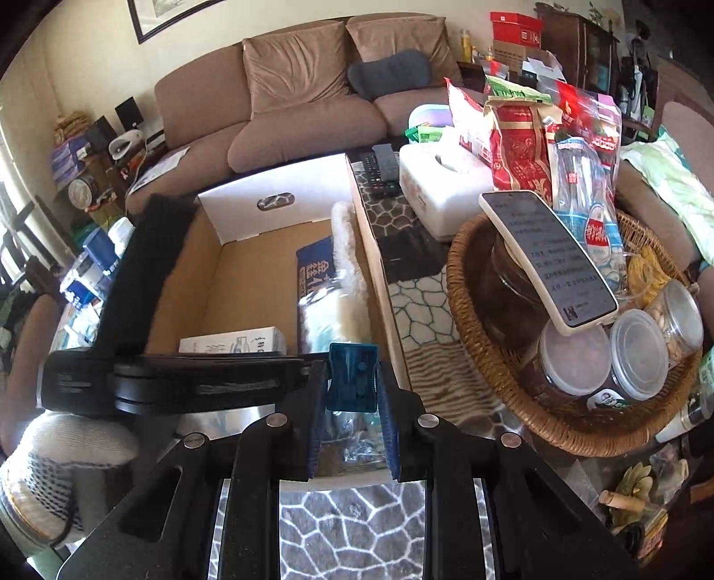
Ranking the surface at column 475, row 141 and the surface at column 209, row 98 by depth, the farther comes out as the surface at column 209, row 98.
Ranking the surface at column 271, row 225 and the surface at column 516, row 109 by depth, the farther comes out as the surface at column 271, row 225.
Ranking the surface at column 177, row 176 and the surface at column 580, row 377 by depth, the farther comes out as the surface at column 177, row 176.
